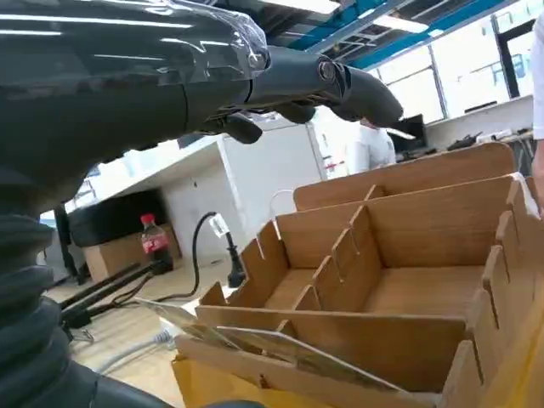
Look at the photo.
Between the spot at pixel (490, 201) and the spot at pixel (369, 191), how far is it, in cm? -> 9.6
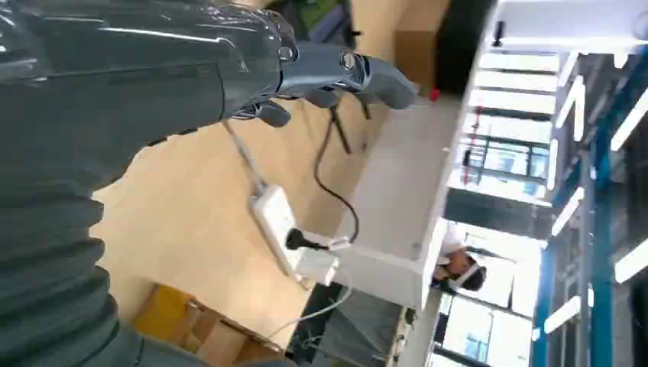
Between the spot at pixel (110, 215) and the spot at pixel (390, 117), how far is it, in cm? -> 84.2
